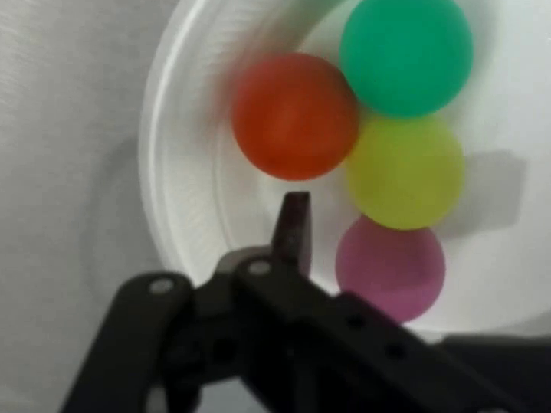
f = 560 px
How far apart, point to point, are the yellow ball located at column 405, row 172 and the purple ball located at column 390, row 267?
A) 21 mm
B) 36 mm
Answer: B
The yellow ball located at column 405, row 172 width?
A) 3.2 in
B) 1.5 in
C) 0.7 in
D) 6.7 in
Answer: B
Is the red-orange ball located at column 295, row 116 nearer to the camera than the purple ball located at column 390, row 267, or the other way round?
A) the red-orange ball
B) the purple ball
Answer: A
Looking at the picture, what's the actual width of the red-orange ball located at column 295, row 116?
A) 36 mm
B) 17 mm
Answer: A
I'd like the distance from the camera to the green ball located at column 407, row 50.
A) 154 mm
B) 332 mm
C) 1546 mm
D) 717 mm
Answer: A
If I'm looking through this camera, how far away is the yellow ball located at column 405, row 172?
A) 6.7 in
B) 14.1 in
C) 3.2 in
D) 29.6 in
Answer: A
